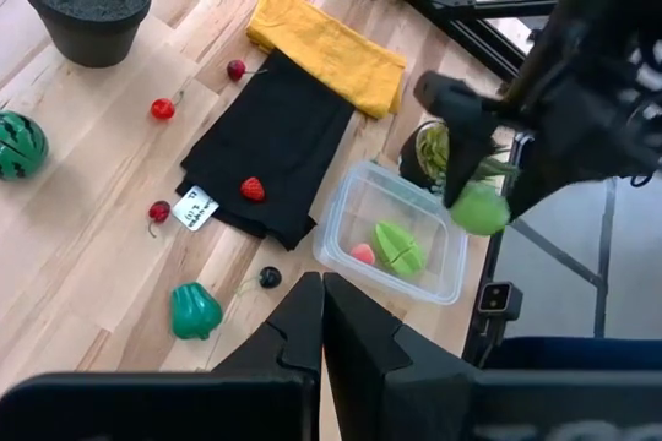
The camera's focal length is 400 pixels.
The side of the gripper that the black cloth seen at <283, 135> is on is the left.
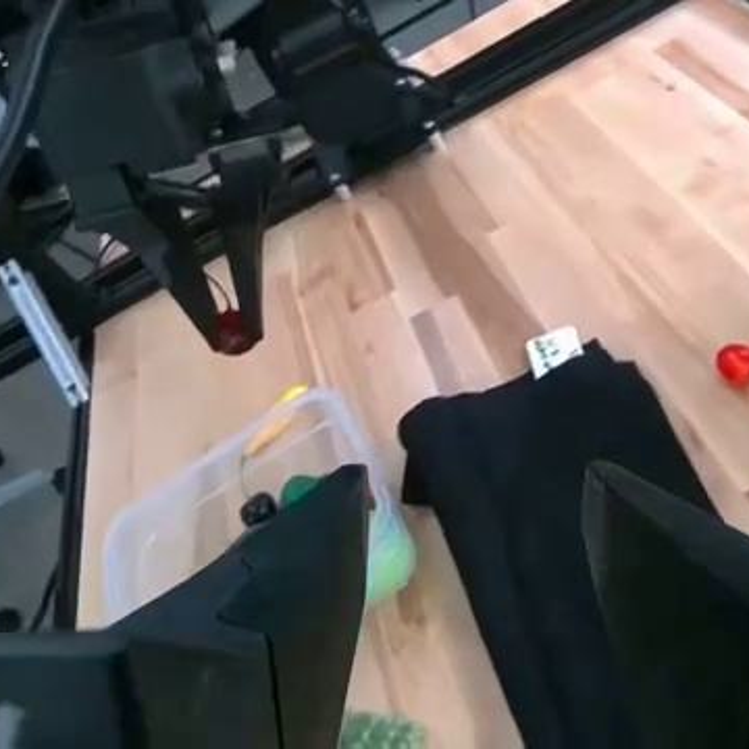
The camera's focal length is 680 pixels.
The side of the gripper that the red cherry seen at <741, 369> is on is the right.
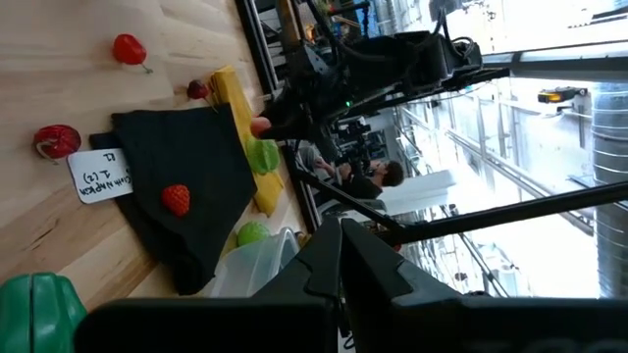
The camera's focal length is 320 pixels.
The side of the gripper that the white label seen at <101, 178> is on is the left.
